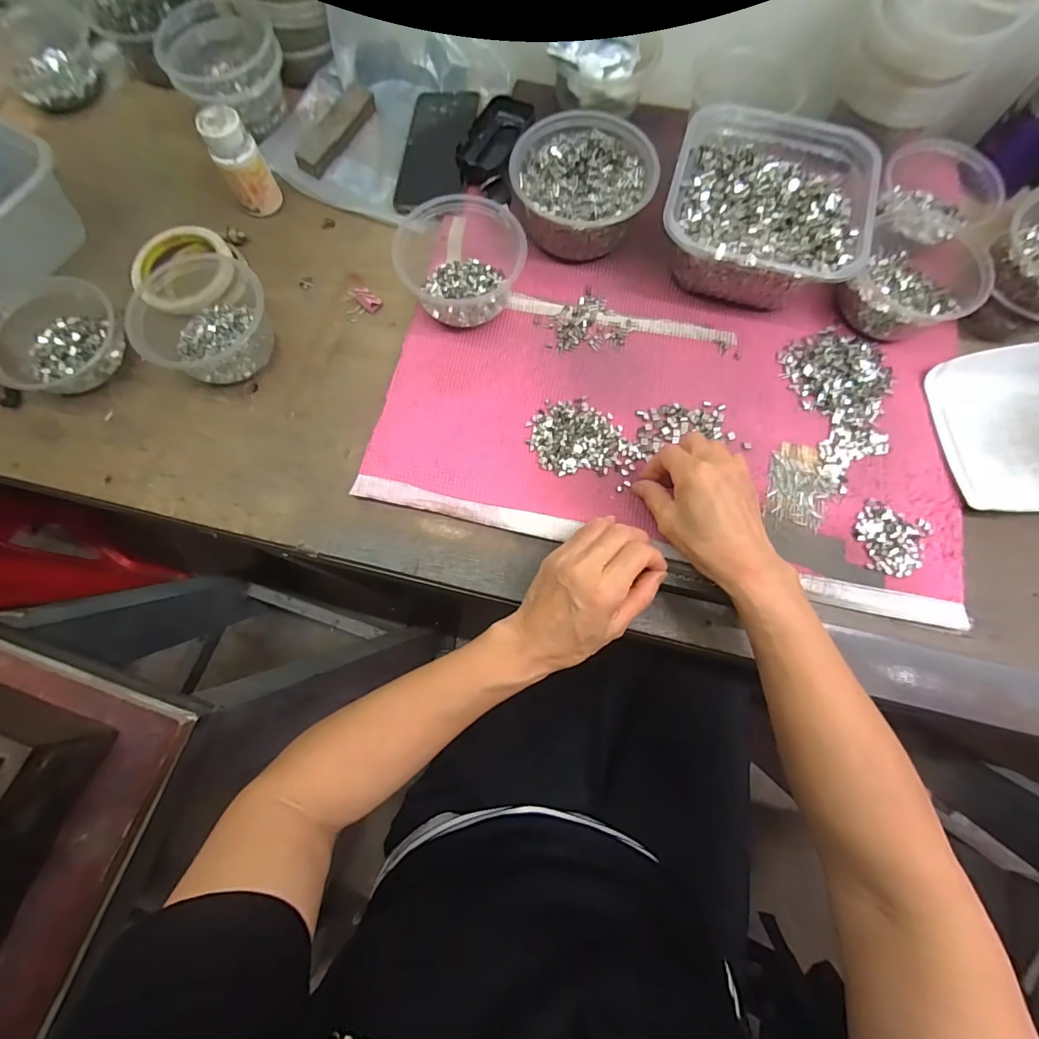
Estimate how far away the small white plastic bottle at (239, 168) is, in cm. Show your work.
Edge pixels: (209, 105), (269, 216)
Real size ~ 12.7 cm
Size in pixels = sqrt((269 - 209)**2 + (216 - 105)**2) = 126 px
Focal length ~ 470 px
Distance from the camera = focal length * real size / size in pixels = 470 * 12.7 / 126 = 47.4 cm
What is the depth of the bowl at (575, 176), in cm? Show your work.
Edge pixels: (583, 109), (583, 263)
Real size ~ 15.1 cm
Size in pixels = 263 - 109 = 154 px
Distance from the camera = focal length * real size / size in pixels = 470 * 15.1 / 154 = 46.1 cm
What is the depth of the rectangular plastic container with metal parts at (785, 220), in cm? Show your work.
Edge pixels: (664, 207), (876, 207)
Real size ~ 20.3 cm
Size in pixels = 876 - 664 = 212 px
Distance from the camera = focal length * real size / size in pixels = 470 * 20.3 / 212 = 45.0 cm
